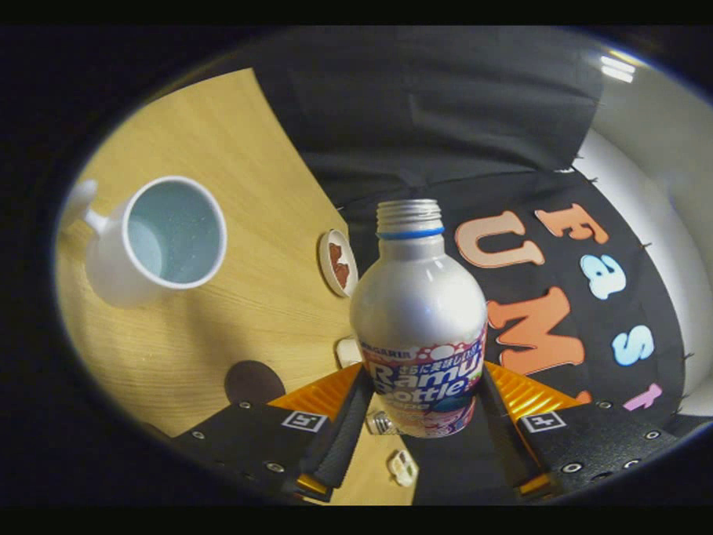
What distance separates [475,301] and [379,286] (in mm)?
41

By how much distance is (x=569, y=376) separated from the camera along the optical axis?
589 mm

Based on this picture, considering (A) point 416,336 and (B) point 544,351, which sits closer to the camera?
(A) point 416,336

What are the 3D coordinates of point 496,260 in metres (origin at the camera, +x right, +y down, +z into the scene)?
(0.543, -0.038, 0.895)

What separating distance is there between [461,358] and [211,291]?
0.26 meters

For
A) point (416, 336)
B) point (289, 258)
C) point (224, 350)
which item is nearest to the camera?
point (416, 336)

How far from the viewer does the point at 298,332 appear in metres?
0.40

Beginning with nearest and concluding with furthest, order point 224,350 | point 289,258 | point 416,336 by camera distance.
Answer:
point 416,336
point 224,350
point 289,258

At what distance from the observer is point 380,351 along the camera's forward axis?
10.2 cm

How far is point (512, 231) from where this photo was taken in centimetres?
91.5

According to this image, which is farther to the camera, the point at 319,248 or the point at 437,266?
the point at 319,248

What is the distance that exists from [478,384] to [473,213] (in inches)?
41.55

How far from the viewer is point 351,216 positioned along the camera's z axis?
100.0 cm

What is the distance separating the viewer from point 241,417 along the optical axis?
0.242 feet

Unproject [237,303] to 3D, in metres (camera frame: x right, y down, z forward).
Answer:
(-0.147, 0.047, 0.286)

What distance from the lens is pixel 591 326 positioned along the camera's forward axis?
24.61 inches

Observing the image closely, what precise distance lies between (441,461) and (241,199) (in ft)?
3.39

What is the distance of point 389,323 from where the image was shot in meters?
0.10

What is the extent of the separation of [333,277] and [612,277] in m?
1.07

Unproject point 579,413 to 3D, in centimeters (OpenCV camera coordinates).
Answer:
(7.4, 6.1, 5.0)

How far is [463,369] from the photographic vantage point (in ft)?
0.32

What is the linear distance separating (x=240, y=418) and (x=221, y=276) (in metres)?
0.23

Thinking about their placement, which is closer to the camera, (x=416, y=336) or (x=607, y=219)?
(x=416, y=336)
